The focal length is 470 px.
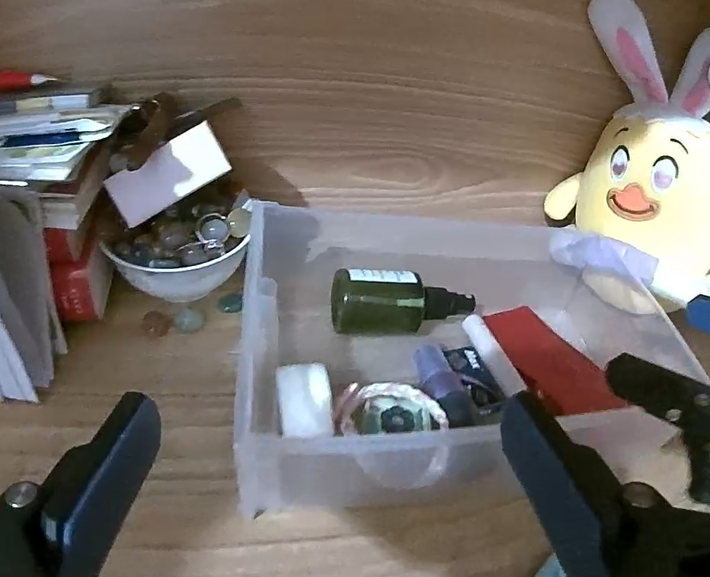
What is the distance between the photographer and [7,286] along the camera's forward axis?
0.18 meters

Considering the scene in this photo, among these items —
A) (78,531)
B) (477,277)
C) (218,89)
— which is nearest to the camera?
(78,531)

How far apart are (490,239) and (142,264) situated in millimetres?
225

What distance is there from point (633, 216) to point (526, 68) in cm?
14.8

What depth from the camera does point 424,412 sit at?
9.67 inches

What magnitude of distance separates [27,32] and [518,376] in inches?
15.75

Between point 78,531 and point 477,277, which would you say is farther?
point 477,277

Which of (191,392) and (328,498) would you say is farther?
(191,392)

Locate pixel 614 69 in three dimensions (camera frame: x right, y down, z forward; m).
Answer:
(0.243, -0.199, 0.351)

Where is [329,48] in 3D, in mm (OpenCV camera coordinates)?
(-16, -168, 298)

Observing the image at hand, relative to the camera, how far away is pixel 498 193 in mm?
416

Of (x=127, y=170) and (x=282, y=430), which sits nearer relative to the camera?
(x=282, y=430)

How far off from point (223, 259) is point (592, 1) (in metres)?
0.35

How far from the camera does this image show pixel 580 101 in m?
0.37

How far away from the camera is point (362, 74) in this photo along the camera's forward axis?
31.6cm

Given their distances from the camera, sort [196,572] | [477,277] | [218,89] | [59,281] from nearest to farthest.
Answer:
[196,572], [59,281], [218,89], [477,277]

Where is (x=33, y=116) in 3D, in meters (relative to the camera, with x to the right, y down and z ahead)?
(-0.169, -0.090, 0.192)

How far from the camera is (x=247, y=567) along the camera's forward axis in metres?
0.19

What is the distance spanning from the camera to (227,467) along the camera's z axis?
22.5 centimetres

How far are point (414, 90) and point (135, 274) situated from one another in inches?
9.41

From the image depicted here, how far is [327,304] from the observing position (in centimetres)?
32.7

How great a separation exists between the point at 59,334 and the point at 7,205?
0.10 m

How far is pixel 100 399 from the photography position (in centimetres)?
23.9
